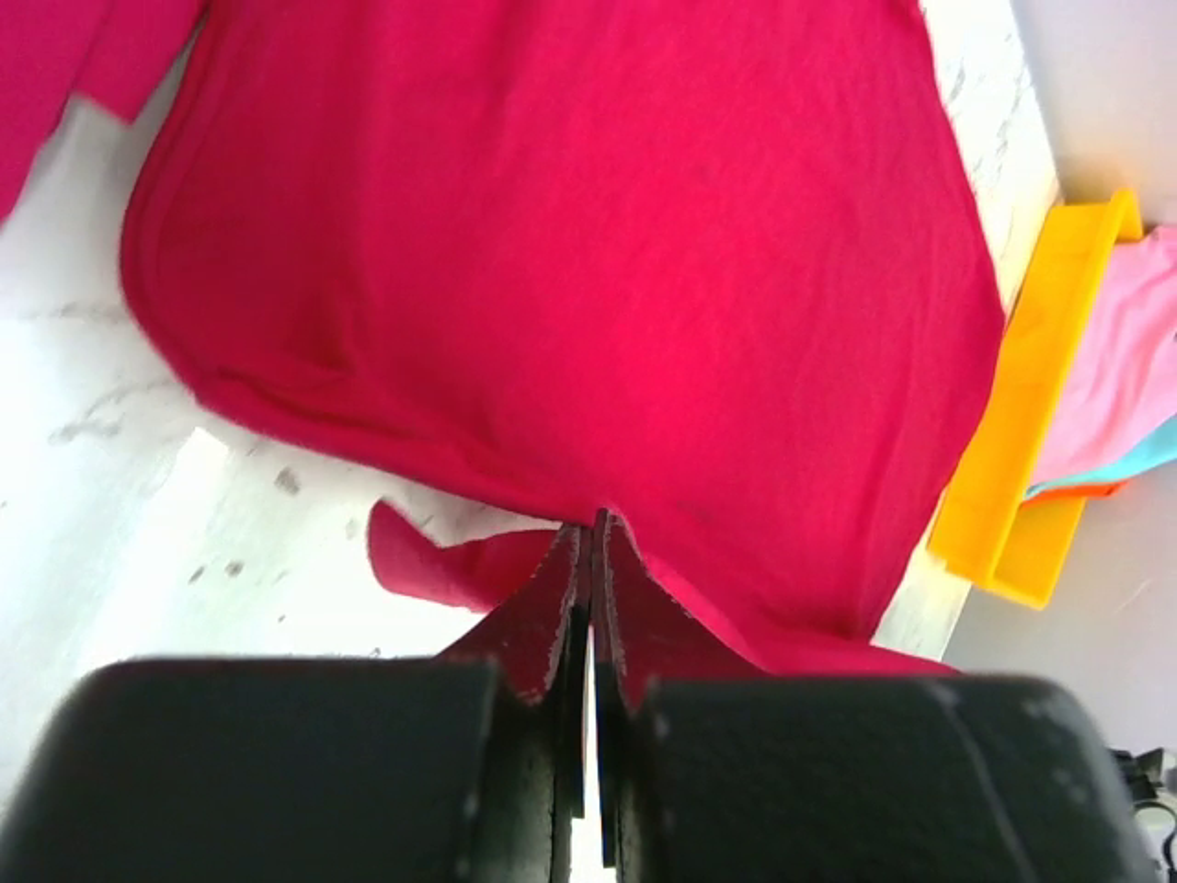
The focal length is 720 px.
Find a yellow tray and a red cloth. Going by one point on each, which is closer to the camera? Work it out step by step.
Yellow tray: at (975, 538), depth ≈ 62.9 cm
Red cloth: at (561, 258), depth ≈ 29.3 cm
Depths: 29.3 < 62.9
Answer: red cloth
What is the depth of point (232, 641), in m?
0.246
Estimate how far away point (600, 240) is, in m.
0.304
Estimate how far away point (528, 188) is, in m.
0.274
